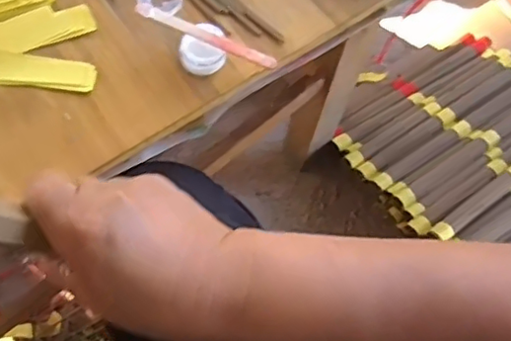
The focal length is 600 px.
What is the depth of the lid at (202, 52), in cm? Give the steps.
Endpoints: (202, 22), (202, 77)
Real size ~ 4.5 cm
Size in pixels = 77 - 22 = 55 px
Depth = focal length * real size / size in pixels = 600 * 4.5 / 55 = 49.1 cm
